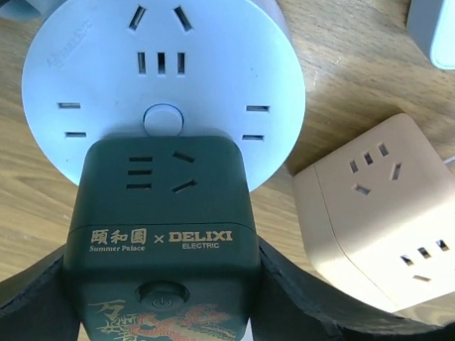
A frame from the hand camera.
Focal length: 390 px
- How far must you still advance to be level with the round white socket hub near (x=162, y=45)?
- 31 millimeters.
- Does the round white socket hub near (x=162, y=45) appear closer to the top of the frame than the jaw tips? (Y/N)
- Y.
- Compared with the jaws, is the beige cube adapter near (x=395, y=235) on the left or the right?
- Right.
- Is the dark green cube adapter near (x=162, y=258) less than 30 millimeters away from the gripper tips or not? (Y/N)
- N.
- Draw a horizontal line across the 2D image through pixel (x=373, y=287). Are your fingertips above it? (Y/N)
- Y.
